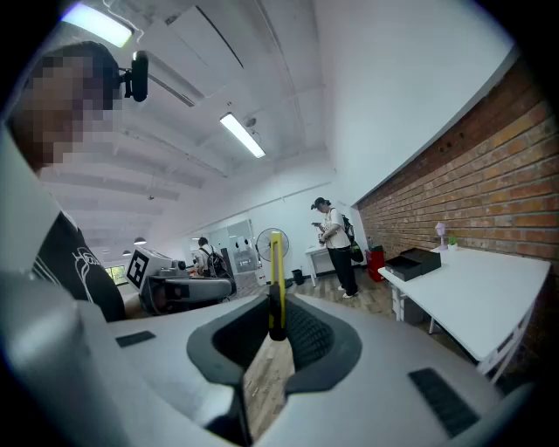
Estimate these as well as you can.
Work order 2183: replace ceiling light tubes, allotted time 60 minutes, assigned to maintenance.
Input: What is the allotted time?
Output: The allotted time is 60 minutes.
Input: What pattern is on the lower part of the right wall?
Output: Reddish-brown brickwork
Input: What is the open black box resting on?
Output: A white table
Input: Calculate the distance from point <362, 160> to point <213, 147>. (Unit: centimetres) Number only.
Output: 284
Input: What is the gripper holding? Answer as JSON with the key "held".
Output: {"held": "slim yellow and black object"}
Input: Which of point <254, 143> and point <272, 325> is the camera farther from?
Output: point <254, 143>
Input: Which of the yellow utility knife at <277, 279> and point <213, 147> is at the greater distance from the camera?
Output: point <213, 147>
